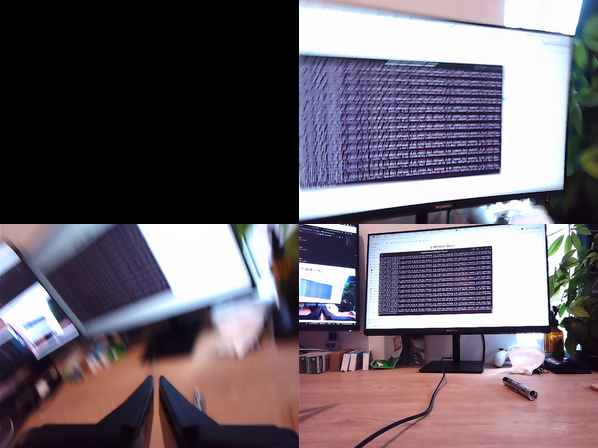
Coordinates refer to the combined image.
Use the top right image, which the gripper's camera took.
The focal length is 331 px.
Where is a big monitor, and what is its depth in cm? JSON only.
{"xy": [417, 109], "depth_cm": 54.5}
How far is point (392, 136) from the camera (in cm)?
53.4
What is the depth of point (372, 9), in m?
0.502
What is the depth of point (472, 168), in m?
0.602
